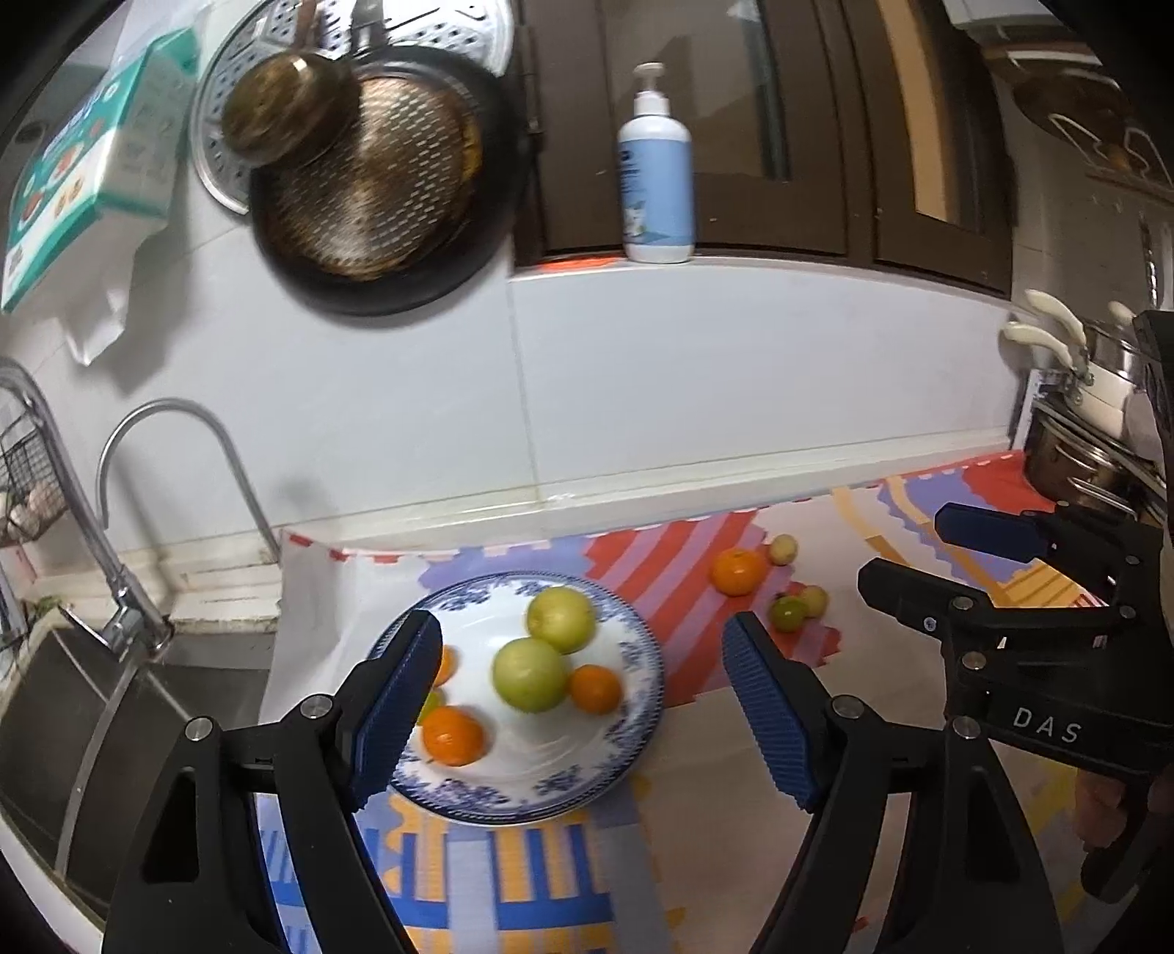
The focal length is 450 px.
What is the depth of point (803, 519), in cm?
42.3
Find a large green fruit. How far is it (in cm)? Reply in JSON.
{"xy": [527, 667], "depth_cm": 26.4}
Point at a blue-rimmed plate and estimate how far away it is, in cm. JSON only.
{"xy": [548, 763], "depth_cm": 24.0}
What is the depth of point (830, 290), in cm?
34.8
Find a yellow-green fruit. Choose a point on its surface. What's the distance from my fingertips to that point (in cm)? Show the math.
Where the fingertips would meet: at (581, 616), depth ≈ 13.1 cm
Yellow-green fruit: at (560, 617), depth ≈ 29.9 cm
Forward = object depth − fingertip depth = 29.9 − 13.1 = 16.8 cm
Right of the fingertips ≈ -1.4 cm
Down from the fingertips ≈ 4.6 cm
Total distance = √(forward² + right² + down²) = √(16.8² + (-1.4)² + 4.6²) = 17.5 cm
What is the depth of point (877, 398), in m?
0.415
